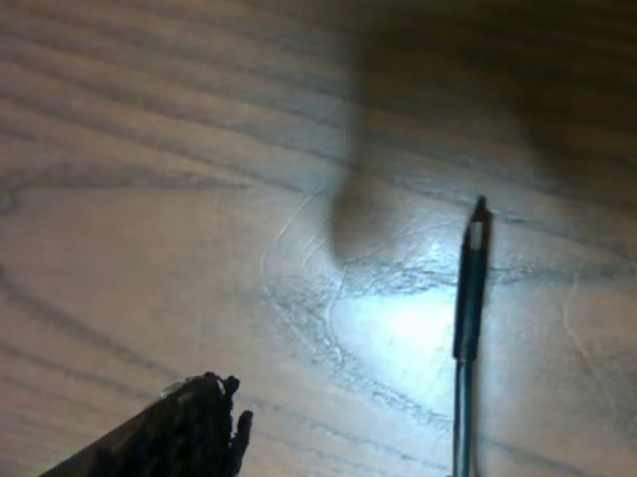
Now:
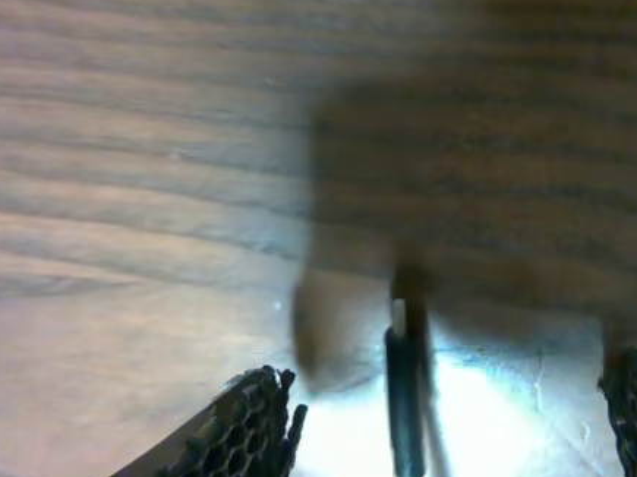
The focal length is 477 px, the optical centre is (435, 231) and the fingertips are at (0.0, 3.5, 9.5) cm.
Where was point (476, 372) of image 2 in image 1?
[520, 288]
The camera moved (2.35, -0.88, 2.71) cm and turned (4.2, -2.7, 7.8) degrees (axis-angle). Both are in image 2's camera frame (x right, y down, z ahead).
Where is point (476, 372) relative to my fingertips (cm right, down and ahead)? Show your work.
In image 1: (520, 288)
Lens distortion: small
Without the rotation = (520, 288) rotated by (-4.2, 2.7, -7.8) degrees = (554, 311)
Parallax in x = 554 − 476 = 78 px
Pixels from centre = 554 − 435 = 119 px
Depth = (focal length × move right − pixels from centre × move ahead) ÷ parallax = (477 × 2.35 − 119 × 2.71) ÷ 78 = (1120.95 − 322.49) ÷ 78 = 798.46 ÷ 78 = 10.2 cm
Right of the camera = (x − centre x) × depth ÷ focal length = (476 − 435) × 10.2 ÷ 477 = 0.9 cm
Down from the camera = (y − centre y) × depth ÷ focal length = (372 − 231) × 10.2 ÷ 477 = 3.0 cm
From the fingertips = (right, down, depth) − fingertips = (0.9, 3.0, 10.2) − (0.0, 3.5, 9.5) = (0.9, -0.5, 0.7) cm
Between the fingers? maybe
